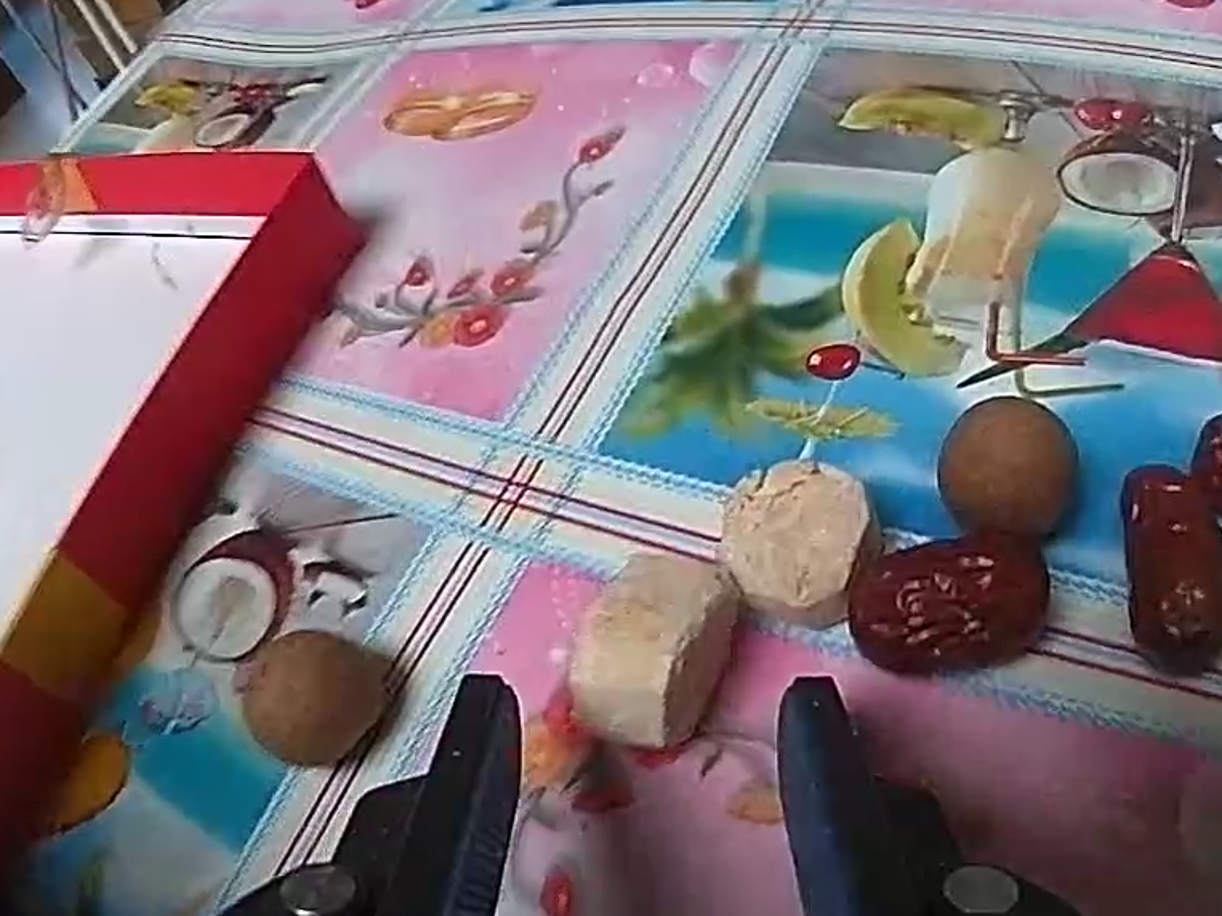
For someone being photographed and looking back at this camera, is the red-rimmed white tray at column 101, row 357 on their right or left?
Right
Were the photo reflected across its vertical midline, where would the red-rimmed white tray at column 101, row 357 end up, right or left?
Right
